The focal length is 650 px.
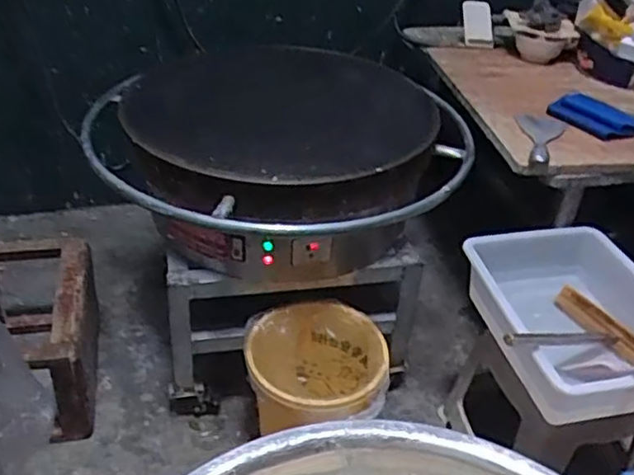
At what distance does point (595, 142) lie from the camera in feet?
3.854

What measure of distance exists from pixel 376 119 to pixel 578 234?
0.430 meters

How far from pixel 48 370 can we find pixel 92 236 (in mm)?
766

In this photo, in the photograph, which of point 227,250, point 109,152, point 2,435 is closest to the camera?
point 2,435

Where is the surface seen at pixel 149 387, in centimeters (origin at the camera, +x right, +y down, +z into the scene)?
(-36.0, 32.5, 140.5)

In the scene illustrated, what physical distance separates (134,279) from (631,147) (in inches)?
47.85

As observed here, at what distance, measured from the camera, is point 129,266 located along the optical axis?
1770 millimetres

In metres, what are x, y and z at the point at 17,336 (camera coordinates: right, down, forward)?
(-0.684, 0.227, 1.491)

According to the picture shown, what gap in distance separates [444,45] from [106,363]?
1075 mm

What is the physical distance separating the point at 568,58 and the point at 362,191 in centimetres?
71.4

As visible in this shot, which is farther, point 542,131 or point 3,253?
point 3,253

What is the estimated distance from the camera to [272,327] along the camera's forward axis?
1.185 m

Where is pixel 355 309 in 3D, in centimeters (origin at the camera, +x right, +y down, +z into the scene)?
(7.2, 13.5, 121.1)

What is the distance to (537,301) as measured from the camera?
121.3cm

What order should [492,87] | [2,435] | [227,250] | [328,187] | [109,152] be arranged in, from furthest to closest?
[109,152] > [492,87] > [227,250] > [328,187] > [2,435]

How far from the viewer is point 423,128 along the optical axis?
1190 mm

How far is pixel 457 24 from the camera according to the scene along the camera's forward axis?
1688mm

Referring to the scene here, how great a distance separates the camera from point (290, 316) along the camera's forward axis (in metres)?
1.226

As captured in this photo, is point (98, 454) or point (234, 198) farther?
point (98, 454)

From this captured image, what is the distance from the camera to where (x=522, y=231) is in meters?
1.180

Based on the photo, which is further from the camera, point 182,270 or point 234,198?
point 182,270

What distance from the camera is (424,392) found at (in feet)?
4.668

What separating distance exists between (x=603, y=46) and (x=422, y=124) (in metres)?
0.534
